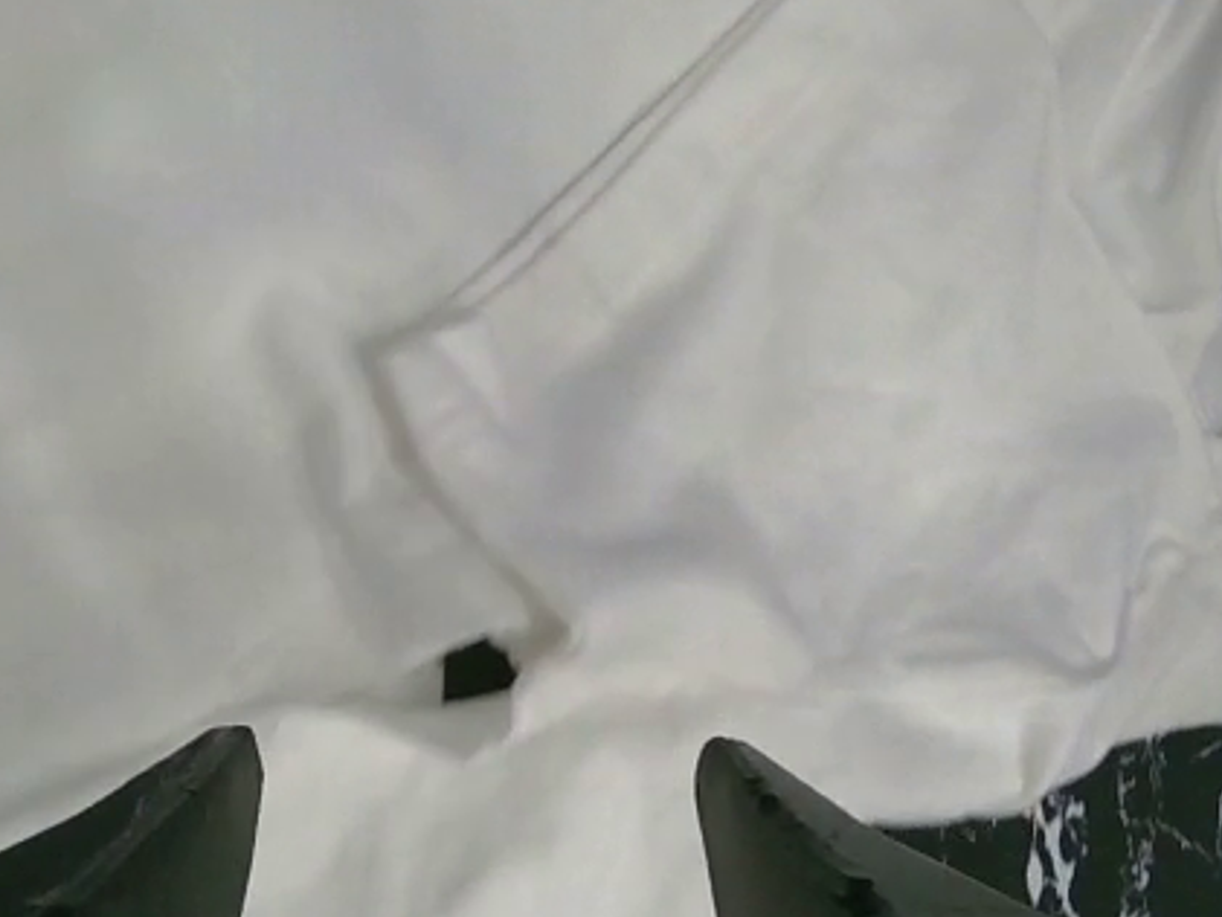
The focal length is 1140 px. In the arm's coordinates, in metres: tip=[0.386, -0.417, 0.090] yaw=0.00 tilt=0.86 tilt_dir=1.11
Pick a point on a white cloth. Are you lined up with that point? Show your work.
White cloth: pixel (123, 332)
Spot straight below the gripper: (305, 681)
Error right in the image: about -0.031 m
Error up in the image: about 0.063 m
Image right, in the arm's axes = (cos(yaw), sin(yaw)) = (cos(0.00), sin(0.00)) = (1.000, 0.000)
Image up, in the arm's axes = (-sin(yaw), cos(yaw)) = (0.000, 1.000)
Move = error right * image right + error up * image up = -0.031 * (1.000, 0.000) + 0.063 * (0.000, 1.000) = (-0.031, 0.063) m
New position = tip + move = (0.386, -0.417) + (-0.031, 0.063) = (0.355, -0.354) m
Length of the move = sqrt((-0.031)^2 + 0.063^2) = 0.070 m
Lined up (within 0.02 m)? 0.070 >= 0.02, so no
